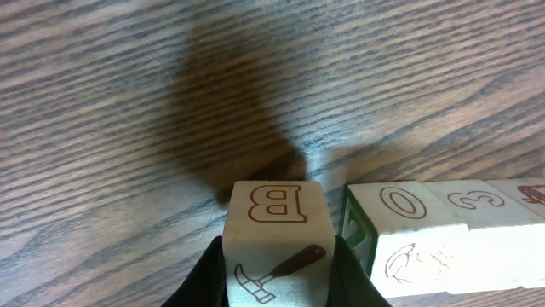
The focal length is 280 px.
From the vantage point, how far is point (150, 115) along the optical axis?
9.0cm

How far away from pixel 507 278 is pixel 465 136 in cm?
5.2

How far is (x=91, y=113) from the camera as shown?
0.288ft

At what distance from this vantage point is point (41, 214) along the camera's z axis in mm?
101

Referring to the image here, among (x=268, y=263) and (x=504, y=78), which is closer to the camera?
(x=268, y=263)

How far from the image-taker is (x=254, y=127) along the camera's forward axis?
95 millimetres

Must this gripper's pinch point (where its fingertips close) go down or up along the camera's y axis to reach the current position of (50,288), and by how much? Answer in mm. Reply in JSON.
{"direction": "down", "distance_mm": 23}

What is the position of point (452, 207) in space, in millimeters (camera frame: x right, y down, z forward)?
(63, 19, 96)

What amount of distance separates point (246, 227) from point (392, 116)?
6.4cm

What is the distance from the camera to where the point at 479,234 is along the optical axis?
8.7 centimetres

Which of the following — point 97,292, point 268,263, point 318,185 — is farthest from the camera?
point 97,292

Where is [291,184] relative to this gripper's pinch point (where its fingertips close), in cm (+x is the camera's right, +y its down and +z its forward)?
(0.7, -2.3, 0.1)

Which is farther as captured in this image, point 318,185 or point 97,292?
point 97,292

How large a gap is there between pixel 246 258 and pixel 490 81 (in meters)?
0.102

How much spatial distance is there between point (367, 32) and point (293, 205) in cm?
5.9

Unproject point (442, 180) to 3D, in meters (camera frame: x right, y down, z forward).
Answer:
(0.069, 0.011, 0.113)

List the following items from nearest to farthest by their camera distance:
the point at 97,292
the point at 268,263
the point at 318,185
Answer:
the point at 268,263
the point at 318,185
the point at 97,292

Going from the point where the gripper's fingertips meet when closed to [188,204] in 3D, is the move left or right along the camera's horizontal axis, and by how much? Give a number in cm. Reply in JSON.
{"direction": "left", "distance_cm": 3.1}

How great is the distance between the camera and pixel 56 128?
8.9 cm

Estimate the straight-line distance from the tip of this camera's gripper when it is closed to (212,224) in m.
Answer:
0.029

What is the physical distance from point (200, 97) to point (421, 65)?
7.4 cm

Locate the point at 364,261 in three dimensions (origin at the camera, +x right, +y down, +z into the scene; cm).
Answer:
(3.0, 3.6, 9.2)

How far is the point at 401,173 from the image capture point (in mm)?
109

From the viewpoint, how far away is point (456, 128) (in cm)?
10.3

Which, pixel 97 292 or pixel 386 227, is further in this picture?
pixel 97 292

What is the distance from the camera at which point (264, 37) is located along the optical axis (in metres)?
0.084
